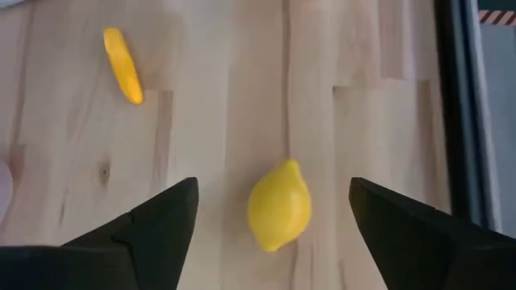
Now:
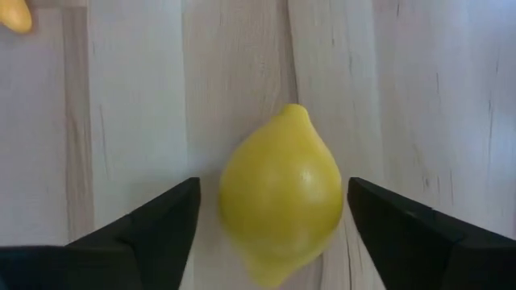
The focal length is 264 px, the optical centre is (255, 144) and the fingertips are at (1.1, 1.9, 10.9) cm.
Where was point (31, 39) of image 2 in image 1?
[141, 107]
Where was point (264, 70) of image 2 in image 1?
[271, 134]
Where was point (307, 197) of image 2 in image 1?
[293, 210]
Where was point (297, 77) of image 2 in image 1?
[290, 141]
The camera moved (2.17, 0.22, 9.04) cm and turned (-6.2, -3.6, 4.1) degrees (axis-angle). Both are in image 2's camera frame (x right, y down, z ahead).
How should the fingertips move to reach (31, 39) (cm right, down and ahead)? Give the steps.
Same point in image 1: (141, 107)
Lens distortion: small
Without the rotation = (141, 107) rotated by (6.2, 3.6, -4.1) degrees = (155, 86)
Shift in x = 155 - 31 = 124 px
Pixels from centre = 155 - 255 = -100 px
Depth = (focal length × move right - pixels from centre × move ahead) / shift = (264 × 2.17 - (-100) × 9.04) / 124 = (572.88 - (-904)) / 124 = 1476.88 / 124 = 11.9 cm
Right of the camera ≈ -10.3 cm
Down from the camera ≈ -4.9 cm
Offset = (right, down, depth) - fingertips = (-10.3, -4.9, 11.9) - (1.1, 1.9, 10.9) = (-11.4, -6.8, 1.0) cm
Would the fingertips close on that exact spot? no
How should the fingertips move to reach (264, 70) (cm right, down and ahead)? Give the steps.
Same point in image 1: (271, 134)
Lens distortion: small
Without the rotation = (271, 134) rotated by (6.2, 3.6, -4.1) degrees = (286, 103)
Shift in y = 103 - 70 = 33 px
Pixels from centre = 103 - 144 = -41 px
Depth = (focal length × move down - pixels from centre × move ahead) / shift = (264 × 0.22 - (-41) × 9.04) / 33 = (58.08 - (-370.64)) / 33 = 428.72 / 33 = 13.0 cm
Right of the camera = (x - centre x) × depth / focal length = (264 - 255) × 13.0 / 264 = 0.4 cm
Down from the camera = (y - centre y) × depth / focal length = (70 - 144) × 13.0 / 264 = -3.6 cm
Offset = (right, down, depth) - fingertips = (0.4, -3.6, 13.0) - (1.1, 1.9, 10.9) = (-0.7, -5.5, 2.1) cm
Would the fingertips close on that exact spot? no
